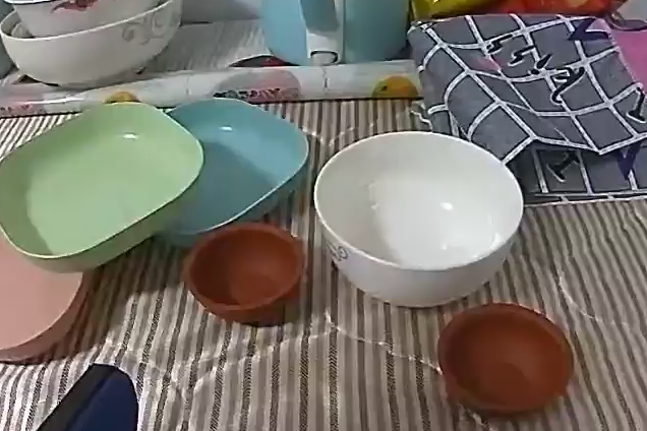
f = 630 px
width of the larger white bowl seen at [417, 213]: 11.7 cm.
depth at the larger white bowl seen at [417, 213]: 40.7 cm.
